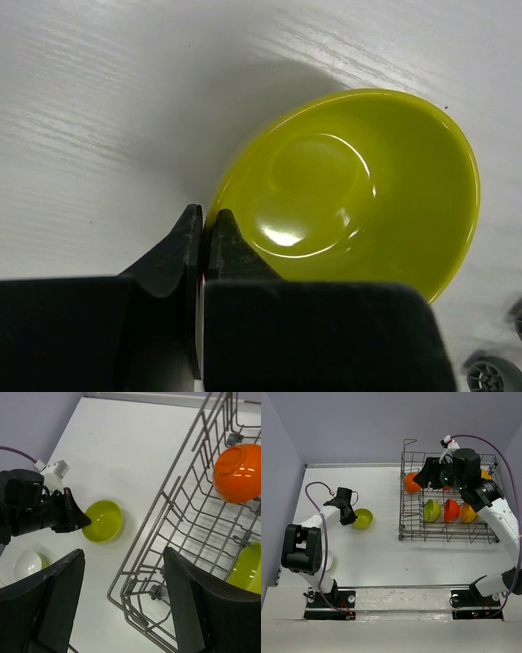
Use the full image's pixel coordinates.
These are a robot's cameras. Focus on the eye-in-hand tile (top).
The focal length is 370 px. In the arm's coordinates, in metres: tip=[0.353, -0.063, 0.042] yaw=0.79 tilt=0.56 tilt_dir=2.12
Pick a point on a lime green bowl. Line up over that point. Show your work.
Lime green bowl: at (355, 192)
Spot straight below the gripper: (206, 188)
Gap right in the picture ≈ 0.071 m
Gap up in the picture ≈ -0.002 m
Picture right, in the arm's axes = (cos(yaw), sin(yaw)) = (cos(0.79), sin(0.79)) = (0.704, 0.710)
Picture up, in the arm's axes = (-sin(yaw), cos(yaw)) = (-0.710, 0.704)
Move = gap right * picture right + gap up * picture up = 0.071 * (0.704, 0.710) + (-0.002) * (-0.710, 0.704) = (0.051, 0.049) m
New position = tip + move = (0.353, -0.063) + (0.051, 0.049) = (0.404, -0.014) m
Length of the move = sqrt(0.051^2 + 0.049^2) = 0.071 m
Lined up to begin with (within 0.02 m)? 0.071 >= 0.02, so no
